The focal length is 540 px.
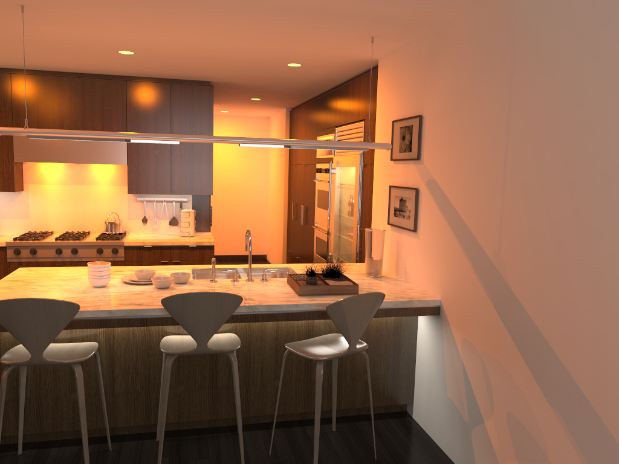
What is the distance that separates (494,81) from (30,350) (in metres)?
2.69

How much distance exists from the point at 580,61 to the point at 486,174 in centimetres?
78

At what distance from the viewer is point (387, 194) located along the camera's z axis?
418cm

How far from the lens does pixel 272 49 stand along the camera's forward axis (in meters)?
4.09

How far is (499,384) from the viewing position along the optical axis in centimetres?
271

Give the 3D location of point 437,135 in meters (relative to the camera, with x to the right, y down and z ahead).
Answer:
(0.80, -0.61, 3.35)

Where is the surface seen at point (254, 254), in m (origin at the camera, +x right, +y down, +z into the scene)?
(-1.03, 0.41, 9.94)

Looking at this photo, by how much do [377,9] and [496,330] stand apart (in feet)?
6.10

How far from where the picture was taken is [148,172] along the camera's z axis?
223 inches

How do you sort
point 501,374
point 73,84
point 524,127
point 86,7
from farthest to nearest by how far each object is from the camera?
point 73,84 > point 86,7 > point 501,374 > point 524,127

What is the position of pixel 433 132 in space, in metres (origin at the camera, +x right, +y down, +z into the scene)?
(0.79, -0.63, 3.41)

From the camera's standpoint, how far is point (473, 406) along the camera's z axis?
295 cm

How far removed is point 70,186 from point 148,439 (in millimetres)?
3440

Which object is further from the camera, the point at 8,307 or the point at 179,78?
the point at 179,78

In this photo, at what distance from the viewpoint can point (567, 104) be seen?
2222mm

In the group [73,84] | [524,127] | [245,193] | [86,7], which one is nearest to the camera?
[524,127]

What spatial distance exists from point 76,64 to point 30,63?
1.36 ft

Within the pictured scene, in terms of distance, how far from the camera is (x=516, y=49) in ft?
8.41

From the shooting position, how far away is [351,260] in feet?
17.0

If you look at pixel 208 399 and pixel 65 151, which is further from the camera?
pixel 65 151

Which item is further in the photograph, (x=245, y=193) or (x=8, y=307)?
(x=245, y=193)

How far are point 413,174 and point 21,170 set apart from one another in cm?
420

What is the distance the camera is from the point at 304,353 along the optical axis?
297 cm
